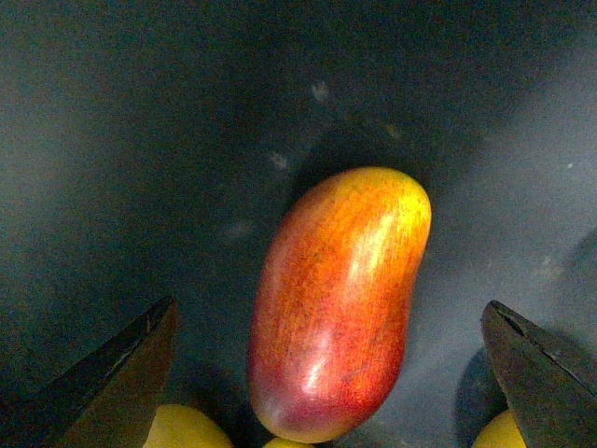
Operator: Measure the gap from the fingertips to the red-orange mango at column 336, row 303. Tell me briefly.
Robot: That's about 2.5 centimeters.
